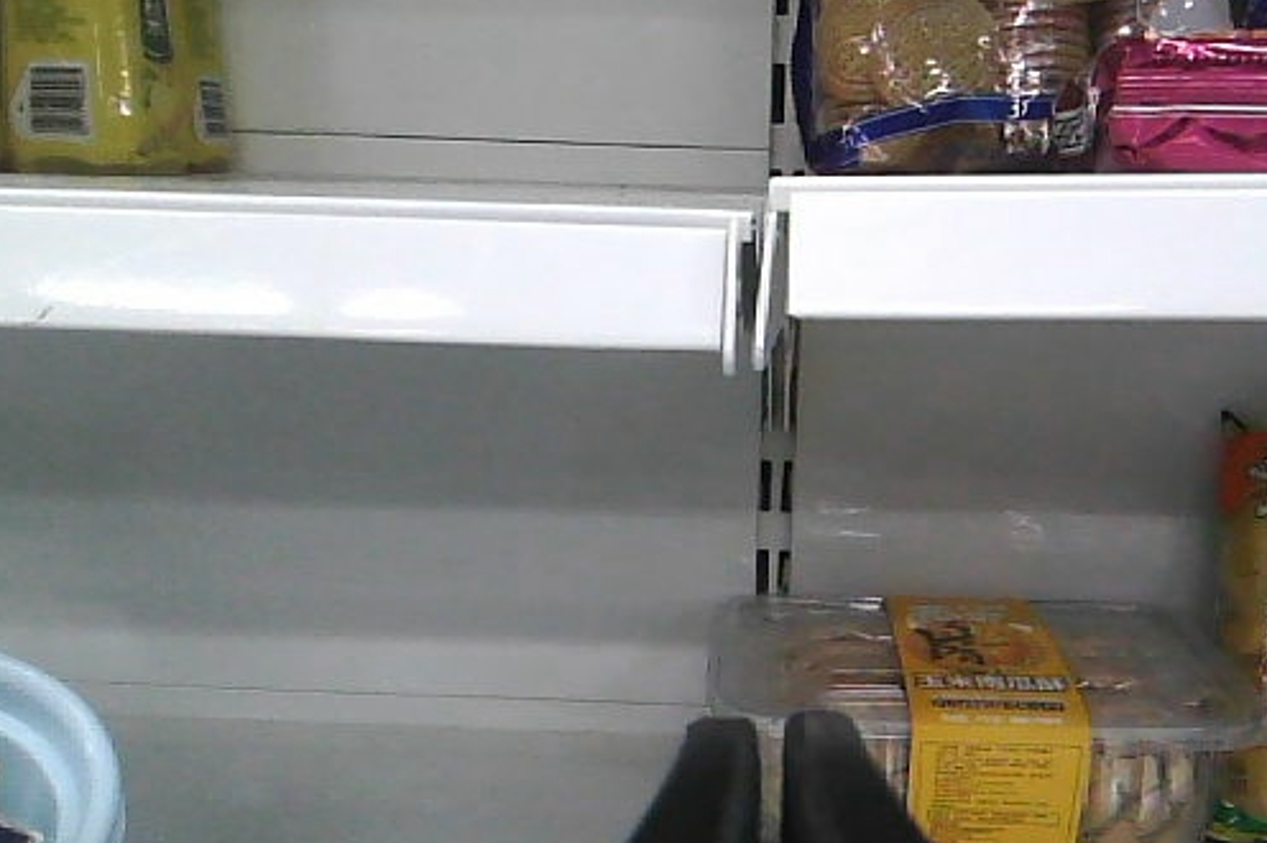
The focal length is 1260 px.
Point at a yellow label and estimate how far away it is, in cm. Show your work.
Pixel: (1000, 711)
Edges: (912, 751), (1090, 732)
Size in pixels = √((1090 − 912)² + (751 − 732)²) = 179 px
Actual size ≈ 7.2 cm
Depth = focal length × actual size / size in pixels = 1260 × 7.2 / 179 = 50.7 cm
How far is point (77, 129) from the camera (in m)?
0.503
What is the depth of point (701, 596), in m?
0.684
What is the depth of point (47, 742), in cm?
35.2
